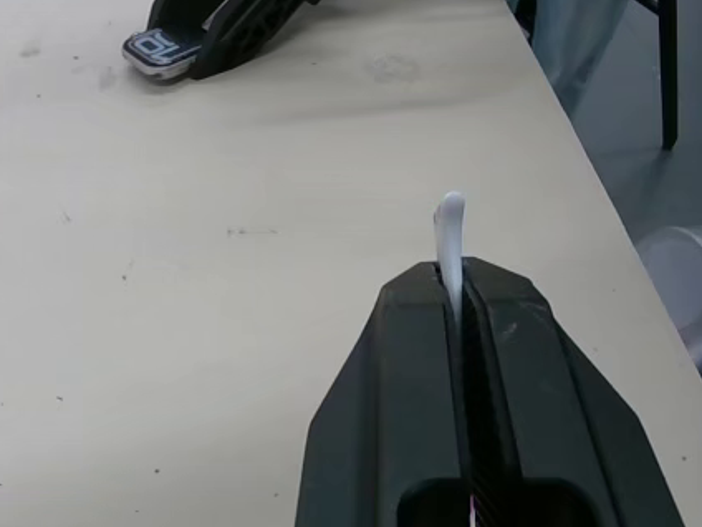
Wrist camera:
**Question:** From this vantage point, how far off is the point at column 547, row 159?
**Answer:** About 26.4 centimeters

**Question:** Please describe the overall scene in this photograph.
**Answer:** A dark gripper extends over a pale tabletop marked with small specks and smudges, with a slender whitish item at its tip. Another black device with a pale pattern on its end rests near the top left. Beyond the table's right edge, a grey floor, a dark leg and a pale rounded object are partly visible.

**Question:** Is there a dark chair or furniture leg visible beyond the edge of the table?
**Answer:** Yes, a dark leg is visible beyond the table's edge at the upper right.

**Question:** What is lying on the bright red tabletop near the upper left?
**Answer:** The tabletop is not red but pale off-white, and a black device with a light pattern on its end rests there.

